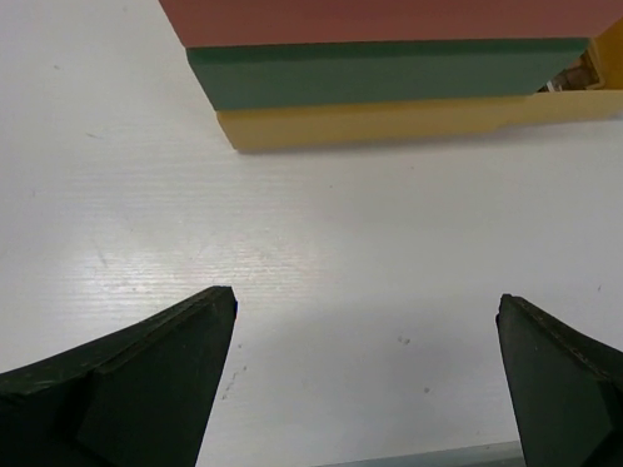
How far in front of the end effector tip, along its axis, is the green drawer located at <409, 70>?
That'd be 5.7 in.
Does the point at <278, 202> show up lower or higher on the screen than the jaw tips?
The point at <278, 202> is higher in the frame.
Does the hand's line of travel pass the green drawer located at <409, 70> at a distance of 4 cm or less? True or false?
true
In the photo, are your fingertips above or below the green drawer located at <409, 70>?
In the photo, the fingertips are below the green drawer located at <409, 70>.
